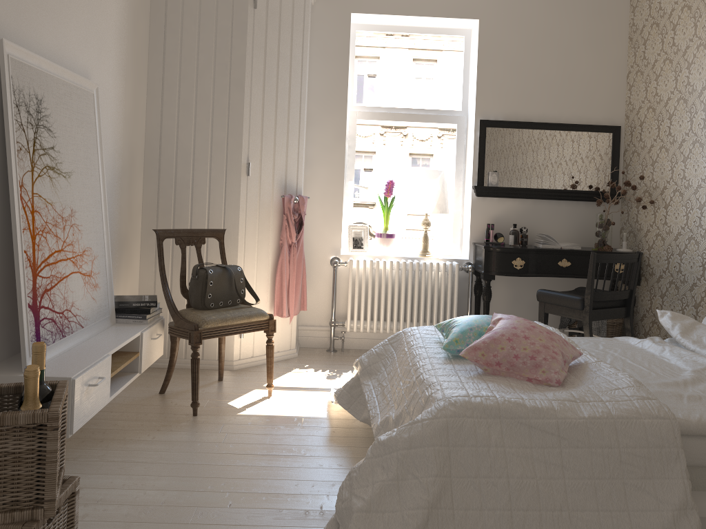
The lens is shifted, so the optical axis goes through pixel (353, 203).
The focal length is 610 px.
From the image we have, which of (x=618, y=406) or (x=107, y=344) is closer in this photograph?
(x=618, y=406)

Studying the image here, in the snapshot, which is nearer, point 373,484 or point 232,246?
point 373,484

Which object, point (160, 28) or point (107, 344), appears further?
point (160, 28)

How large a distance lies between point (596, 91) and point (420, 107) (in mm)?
1309

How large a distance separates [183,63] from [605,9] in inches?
122

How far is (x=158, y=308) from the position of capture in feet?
10.4

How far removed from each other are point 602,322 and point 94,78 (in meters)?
3.48

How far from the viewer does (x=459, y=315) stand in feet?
14.8

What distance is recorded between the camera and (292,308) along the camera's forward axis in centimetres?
408

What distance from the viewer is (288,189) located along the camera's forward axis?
411 centimetres

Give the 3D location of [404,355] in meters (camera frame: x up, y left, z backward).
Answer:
(-0.65, -0.22, -2.60)

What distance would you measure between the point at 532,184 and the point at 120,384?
3140 millimetres

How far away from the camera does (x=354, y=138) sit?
4.73m

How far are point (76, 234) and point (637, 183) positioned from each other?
3.64m

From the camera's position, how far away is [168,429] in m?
2.81

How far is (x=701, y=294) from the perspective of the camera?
11.5ft

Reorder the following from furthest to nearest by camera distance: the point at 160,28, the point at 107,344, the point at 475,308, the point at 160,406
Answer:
the point at 475,308, the point at 160,28, the point at 160,406, the point at 107,344

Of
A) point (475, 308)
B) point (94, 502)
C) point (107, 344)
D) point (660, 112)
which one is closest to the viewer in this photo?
point (94, 502)

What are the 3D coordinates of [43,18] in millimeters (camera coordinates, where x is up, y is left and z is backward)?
(746, 1249, -2451)

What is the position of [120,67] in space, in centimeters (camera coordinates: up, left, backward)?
(74, 127, -333)

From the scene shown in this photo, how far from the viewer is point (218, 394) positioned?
131 inches

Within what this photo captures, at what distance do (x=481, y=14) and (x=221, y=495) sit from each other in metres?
3.66

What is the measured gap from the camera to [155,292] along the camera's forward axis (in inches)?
150
